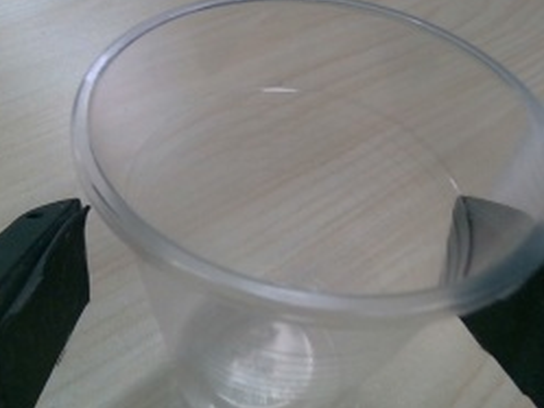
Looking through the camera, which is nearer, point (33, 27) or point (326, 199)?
point (326, 199)

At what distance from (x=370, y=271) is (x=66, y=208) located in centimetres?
11.2

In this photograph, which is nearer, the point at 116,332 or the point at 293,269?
the point at 116,332

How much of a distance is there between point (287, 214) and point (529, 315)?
0.107 m

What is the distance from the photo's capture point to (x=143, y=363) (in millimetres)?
137

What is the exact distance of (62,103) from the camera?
20.7 centimetres

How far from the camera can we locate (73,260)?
8.7cm

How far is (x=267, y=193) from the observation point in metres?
0.186

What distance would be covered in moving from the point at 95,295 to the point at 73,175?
0.182 ft

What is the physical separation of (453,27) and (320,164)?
0.507 ft

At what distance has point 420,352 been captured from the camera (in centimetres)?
15.2

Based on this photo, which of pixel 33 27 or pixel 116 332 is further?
pixel 33 27

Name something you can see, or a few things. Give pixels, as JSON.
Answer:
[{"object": "single clear plastic cup", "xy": [320, 228]}]

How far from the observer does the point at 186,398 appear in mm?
132

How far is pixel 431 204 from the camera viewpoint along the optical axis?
194 mm

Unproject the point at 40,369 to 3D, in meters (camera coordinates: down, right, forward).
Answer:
(0.028, -0.039, 0.075)

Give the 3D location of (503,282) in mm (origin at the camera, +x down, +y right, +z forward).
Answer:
(11, 31, 68)

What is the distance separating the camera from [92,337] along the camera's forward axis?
0.139 meters
